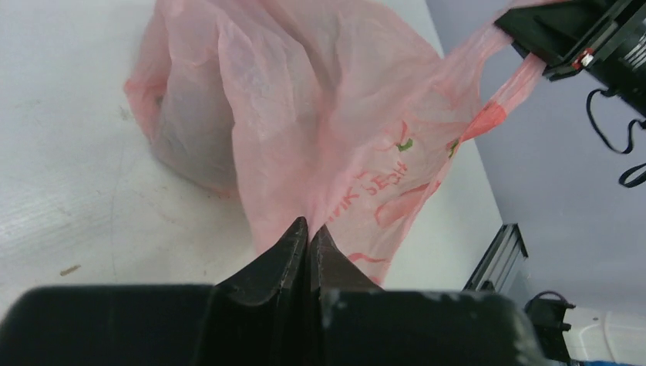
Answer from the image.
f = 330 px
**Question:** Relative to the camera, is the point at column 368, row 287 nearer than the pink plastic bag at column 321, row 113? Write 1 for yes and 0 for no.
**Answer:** 1

